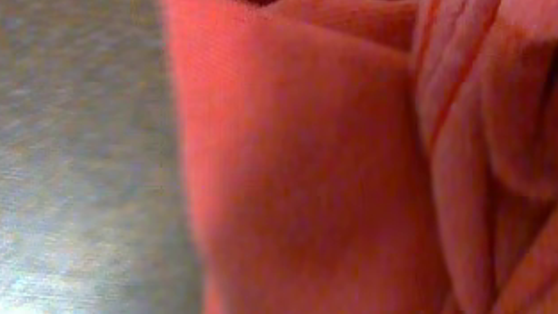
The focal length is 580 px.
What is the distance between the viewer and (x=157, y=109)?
127 mm

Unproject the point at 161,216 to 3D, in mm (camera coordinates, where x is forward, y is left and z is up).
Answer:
(131, 25, -13)

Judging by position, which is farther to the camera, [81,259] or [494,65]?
[81,259]

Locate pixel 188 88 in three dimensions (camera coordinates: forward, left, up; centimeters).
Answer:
(9.0, 1.3, 1.0)

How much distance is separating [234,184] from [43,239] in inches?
2.85

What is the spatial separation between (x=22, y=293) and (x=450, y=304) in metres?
0.105

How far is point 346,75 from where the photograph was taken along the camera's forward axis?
0.080 m

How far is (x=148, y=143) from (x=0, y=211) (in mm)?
38

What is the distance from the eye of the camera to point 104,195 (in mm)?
132

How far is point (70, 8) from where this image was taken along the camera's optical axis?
4.99 inches

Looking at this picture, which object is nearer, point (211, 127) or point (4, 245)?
point (211, 127)

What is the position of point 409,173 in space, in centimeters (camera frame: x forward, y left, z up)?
(7.9, -1.8, -0.2)

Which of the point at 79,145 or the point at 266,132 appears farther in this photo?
the point at 79,145

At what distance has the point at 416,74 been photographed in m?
0.078

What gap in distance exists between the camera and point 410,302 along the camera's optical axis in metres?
0.076

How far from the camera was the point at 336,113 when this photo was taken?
3.14 inches

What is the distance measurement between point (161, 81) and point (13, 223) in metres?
0.048

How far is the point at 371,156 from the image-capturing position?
79 millimetres

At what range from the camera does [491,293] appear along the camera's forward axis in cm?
7.1

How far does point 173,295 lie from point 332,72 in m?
0.075
